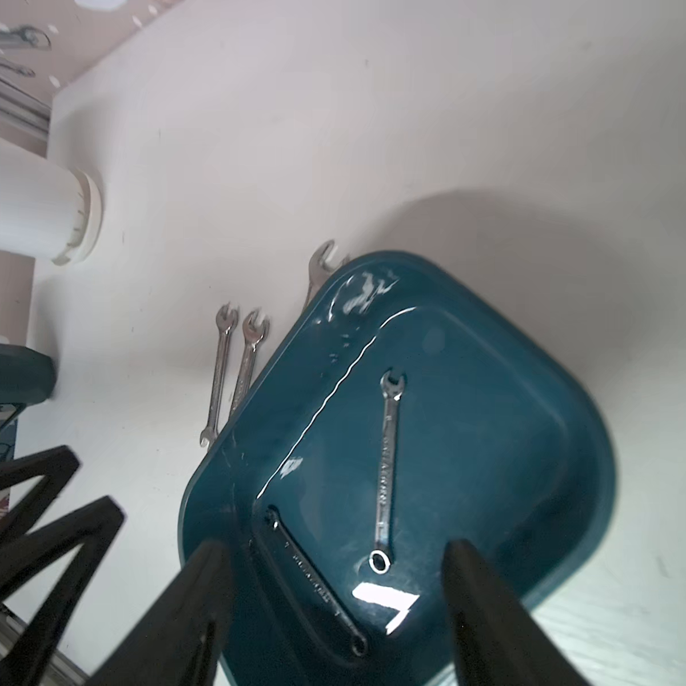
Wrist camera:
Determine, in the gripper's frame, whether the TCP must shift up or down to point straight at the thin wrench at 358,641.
down
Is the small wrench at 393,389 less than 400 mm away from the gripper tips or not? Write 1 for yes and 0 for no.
1
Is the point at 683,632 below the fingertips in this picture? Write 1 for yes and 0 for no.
1
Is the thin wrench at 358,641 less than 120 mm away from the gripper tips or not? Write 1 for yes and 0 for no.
0
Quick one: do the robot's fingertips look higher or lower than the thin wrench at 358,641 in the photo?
higher
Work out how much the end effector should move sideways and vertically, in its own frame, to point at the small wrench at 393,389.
39 mm to the right, 54 mm down
